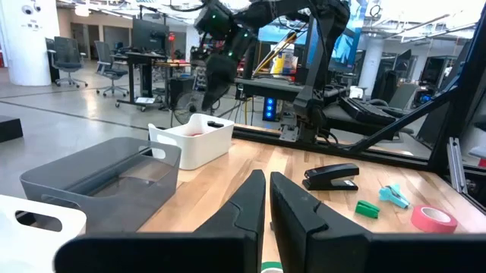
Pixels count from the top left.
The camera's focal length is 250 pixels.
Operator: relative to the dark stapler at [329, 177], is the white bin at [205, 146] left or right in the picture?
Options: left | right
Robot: left
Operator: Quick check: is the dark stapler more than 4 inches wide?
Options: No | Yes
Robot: No
